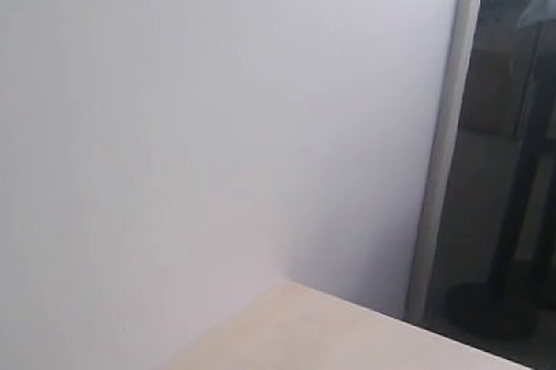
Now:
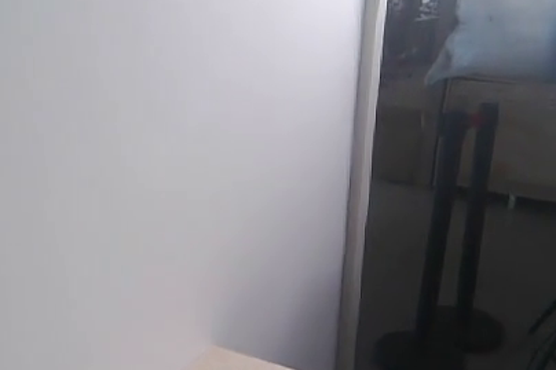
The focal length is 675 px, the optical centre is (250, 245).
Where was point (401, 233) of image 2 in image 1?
[479, 184]
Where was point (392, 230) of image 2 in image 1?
[470, 180]
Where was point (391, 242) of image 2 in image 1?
[468, 193]
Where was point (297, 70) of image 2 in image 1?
out of view
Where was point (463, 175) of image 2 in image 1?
[553, 124]
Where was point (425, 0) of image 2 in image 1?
out of view
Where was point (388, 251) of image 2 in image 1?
[464, 201]
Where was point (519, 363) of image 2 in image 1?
out of view
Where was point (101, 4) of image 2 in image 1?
out of view
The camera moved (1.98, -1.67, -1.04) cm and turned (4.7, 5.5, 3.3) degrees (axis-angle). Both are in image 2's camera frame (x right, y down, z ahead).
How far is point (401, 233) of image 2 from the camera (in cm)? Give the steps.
In image 1: (479, 184)
Lens distortion: small
With the camera's turn undone = (479, 184) rotated by (-4.7, -5.5, -3.3) degrees = (406, 230)
Disparity in x = 406 - 401 = 5 px, too small to triangulate
Estimated depth ≈ 370.6 cm
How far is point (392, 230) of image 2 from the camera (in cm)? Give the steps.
In image 1: (470, 180)
Lens distortion: small
With the camera's turn undone = (470, 180) rotated by (-4.7, -5.5, -3.3) degrees = (397, 226)
Disparity in x = 397 - 392 = 5 px, too small to triangulate
Estimated depth ≈ 373.0 cm
